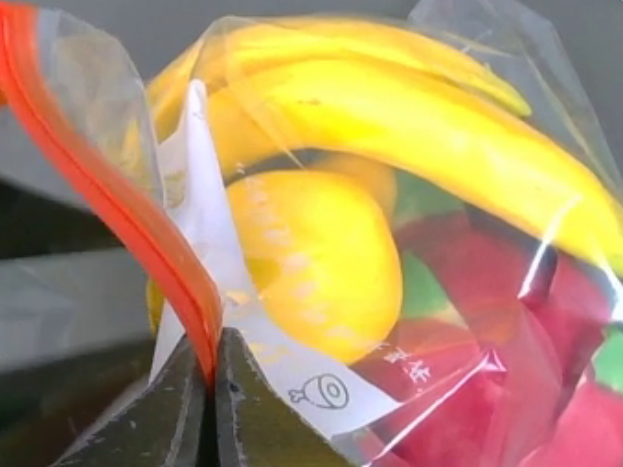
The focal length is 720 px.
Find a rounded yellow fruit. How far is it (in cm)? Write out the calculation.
Pixel: (373, 173)
Opposite edges: (330, 152), (396, 199)
Size in the image = √((396 - 330)² + (199 - 152)²) = 81 px
Actual size ≈ 2.6 cm
Distance from the camera = focal length × actual size / size in the image = 720 × 2.6 / 81 = 23.1 cm
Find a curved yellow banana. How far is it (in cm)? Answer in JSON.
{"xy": [403, 118], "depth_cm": 21.6}
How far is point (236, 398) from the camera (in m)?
0.109
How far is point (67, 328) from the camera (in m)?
0.323
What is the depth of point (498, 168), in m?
0.216
